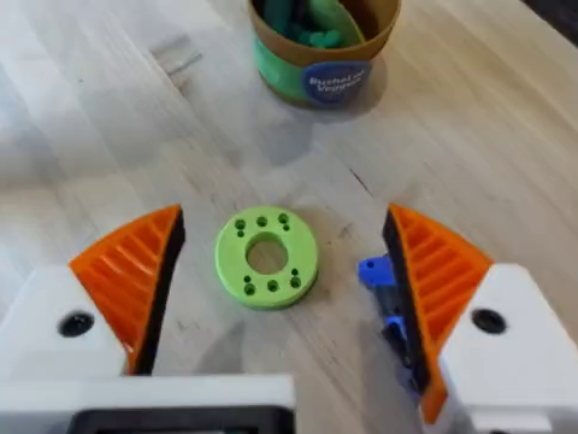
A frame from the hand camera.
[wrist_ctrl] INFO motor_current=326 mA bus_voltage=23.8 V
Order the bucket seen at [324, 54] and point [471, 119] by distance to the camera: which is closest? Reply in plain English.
It looks like the bucket seen at [324, 54] is nearer.
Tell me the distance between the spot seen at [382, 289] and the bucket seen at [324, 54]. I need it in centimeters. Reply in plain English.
It's about 19.3 cm.
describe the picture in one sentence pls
A gripper with orange ribbed fingers is open over a wooden table with a green ring-shaped part, a blue and black object by the right finger, and a tub of green items labelled Bushel of Veggies at the top.
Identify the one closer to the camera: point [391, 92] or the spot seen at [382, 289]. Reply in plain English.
It looks like the spot seen at [382, 289] is nearer.
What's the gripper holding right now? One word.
Nothing
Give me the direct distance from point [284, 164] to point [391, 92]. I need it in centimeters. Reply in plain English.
Around 13.9 cm.
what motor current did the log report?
326 mA
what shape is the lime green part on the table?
It's a round ring with a hole through the middle.
